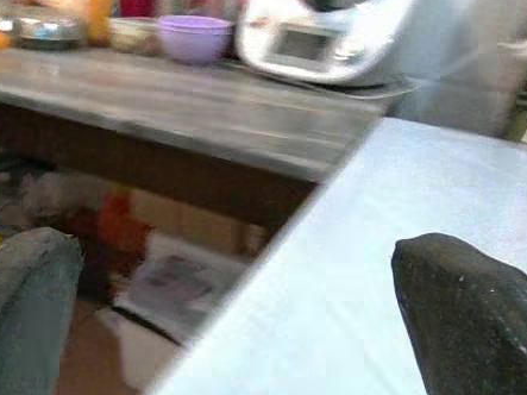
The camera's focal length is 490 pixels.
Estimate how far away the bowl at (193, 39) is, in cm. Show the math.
Physical span ≈ 12.9 cm
Opposite edges: (161, 39), (229, 39)
Span in the image = 229 − 161 = 68 px
Distance from the camera = focal length × physical span ÷ span in the image = 490 × 12.9 ÷ 68 = 93.0 cm
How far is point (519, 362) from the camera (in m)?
0.064
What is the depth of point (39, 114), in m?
0.611
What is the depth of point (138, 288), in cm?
102.8
